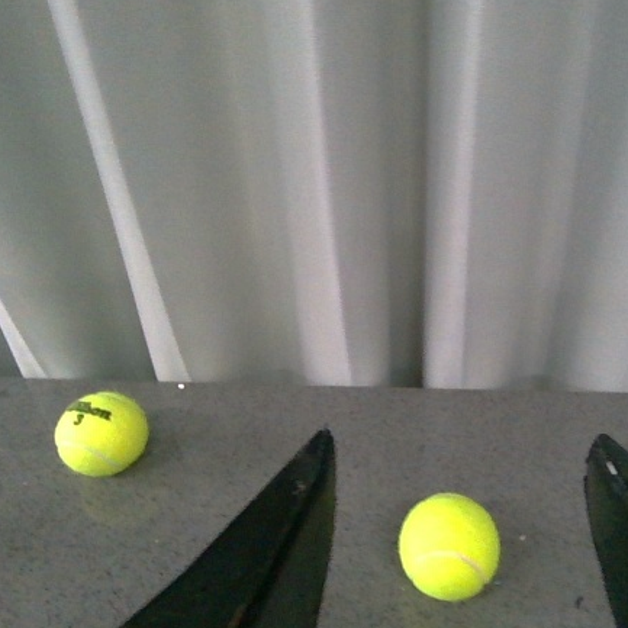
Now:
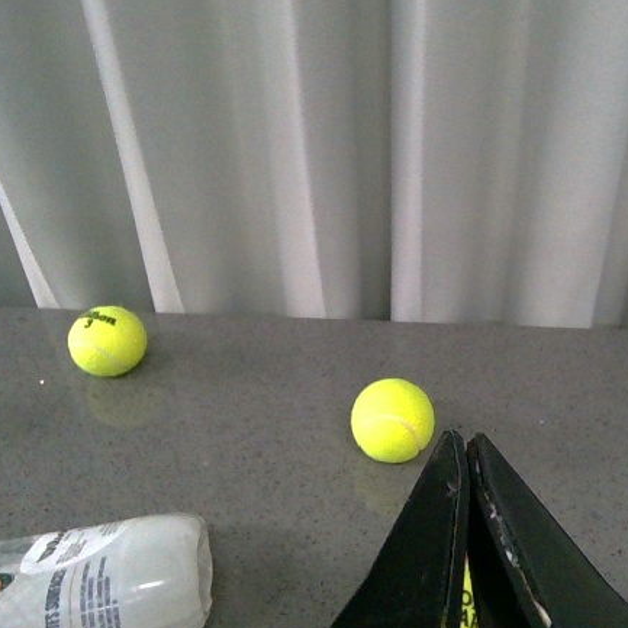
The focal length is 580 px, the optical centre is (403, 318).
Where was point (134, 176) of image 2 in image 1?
[127, 237]
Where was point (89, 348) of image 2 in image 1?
[80, 450]
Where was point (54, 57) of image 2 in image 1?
[29, 100]
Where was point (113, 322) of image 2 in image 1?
[108, 416]
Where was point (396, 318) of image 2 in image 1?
[432, 383]
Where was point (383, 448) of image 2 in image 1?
[440, 588]
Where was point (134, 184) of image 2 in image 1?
[128, 246]
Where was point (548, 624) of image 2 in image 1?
on the gripper
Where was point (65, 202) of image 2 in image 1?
[49, 262]
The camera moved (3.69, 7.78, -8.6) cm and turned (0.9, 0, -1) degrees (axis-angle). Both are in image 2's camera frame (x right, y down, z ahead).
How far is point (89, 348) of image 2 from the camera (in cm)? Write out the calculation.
Same point in image 1: (80, 450)
Lens distortion: small
With the camera's turn undone = (80, 450) rotated by (-0.9, 0, 1) degrees = (76, 454)
Parallax in y = 454 - 348 = 106 px
Pixels from centre = 454 - 318 = 136 px
Depth = (focal length * move down - pixels from centre * move ahead) / parallax = (580 * 7.78 - 136 * (-8.6)) / 106 = (4512.4 - (-1169.6)) / 106 = 5682 / 106 = 53.6 cm
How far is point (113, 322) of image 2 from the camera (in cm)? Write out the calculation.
Same point in image 1: (108, 416)
Lens distortion: small
With the camera's turn undone = (108, 416) rotated by (-0.9, 0, 1) degrees = (105, 420)
Parallax in y = 420 - 322 = 98 px
Pixels from centre = 420 - 318 = 102 px
Depth = (focal length * move down - pixels from centre * move ahead) / parallax = (580 * 7.78 - 102 * (-8.6)) / 98 = (4512.4 - (-877.2)) / 98 = 5389.6 / 98 = 55.0 cm
